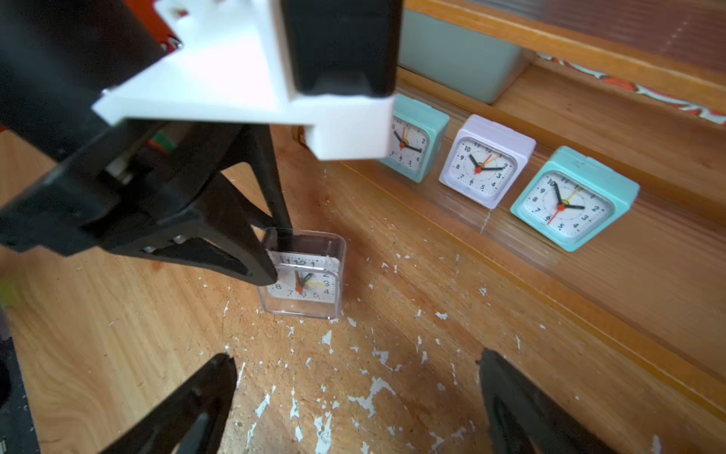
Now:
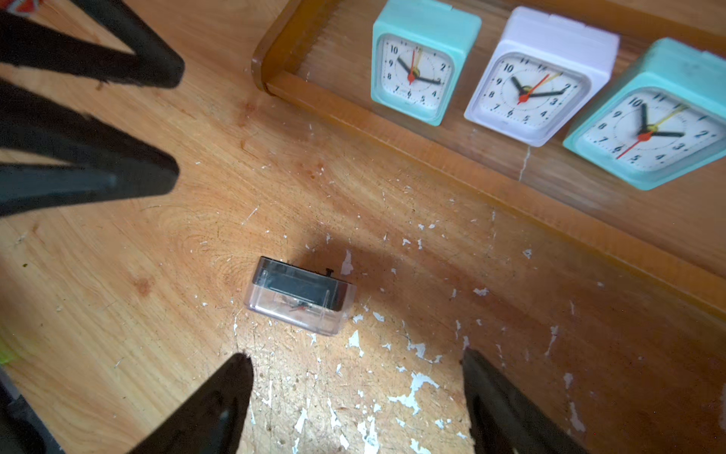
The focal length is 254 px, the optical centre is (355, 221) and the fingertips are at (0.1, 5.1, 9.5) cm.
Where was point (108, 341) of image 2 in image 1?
[110, 303]
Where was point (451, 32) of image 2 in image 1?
[429, 118]
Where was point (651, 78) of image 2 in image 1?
[555, 165]
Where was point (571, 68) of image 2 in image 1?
[505, 151]
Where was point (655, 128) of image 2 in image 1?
[566, 202]
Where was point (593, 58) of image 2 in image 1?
[518, 147]
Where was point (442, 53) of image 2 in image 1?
[423, 130]
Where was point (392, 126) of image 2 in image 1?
[386, 177]
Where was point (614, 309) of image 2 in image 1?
[554, 350]
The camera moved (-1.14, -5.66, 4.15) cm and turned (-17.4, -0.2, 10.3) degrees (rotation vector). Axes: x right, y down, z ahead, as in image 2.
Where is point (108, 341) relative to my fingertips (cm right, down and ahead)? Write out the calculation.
In image 1: (110, 303)
Lens distortion: small
Without the rotation = (110, 303) rotated by (17.4, 0.2, -10.3) degrees = (140, 262)
Shift in y = 262 - 341 = -79 px
Pixels from centre = 262 - 221 = 41 px
Depth = (focal length × move down - pixels from centre × move ahead) / shift = (254 × (-5.66) - 41 × 4.15) / (-79) = (-1437.64 - 170.15) / (-79) = -1607.79 / (-79) = 20.4 cm
Right of the camera ≈ -19.8 cm
Down from the camera ≈ 9.0 cm
From the fingertips = (right, down, depth) - fingertips = (-19.8, 9.0, 20.4) - (0.1, 5.1, 9.5) = (-19.9, 3.9, 10.9) cm
Is that point where the fingertips would close? no
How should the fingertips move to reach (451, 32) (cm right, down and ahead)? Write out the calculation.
In image 1: (429, 118)
Lens distortion: small
Without the rotation = (429, 118) rotated by (17.4, 0.2, -10.3) degrees = (414, -4)
Shift in x = 414 - 451 = -37 px
Pixels from centre = 414 - 355 = 59 px
Depth = (focal length × move right - pixels from centre × move ahead) / shift = (254 × (-1.14) - 59 × 4.15) / (-37) = (-289.56 - 244.85) / (-37) = -534.41 / (-37) = 14.4 cm
Right of the camera ≈ 5.5 cm
Down from the camera ≈ -10.0 cm
From the fingertips = (right, down, depth) - fingertips = (5.5, -10.0, 14.4) - (0.1, 5.1, 9.5) = (5.4, -15.1, 4.9) cm
Is that point where the fingertips would close? no
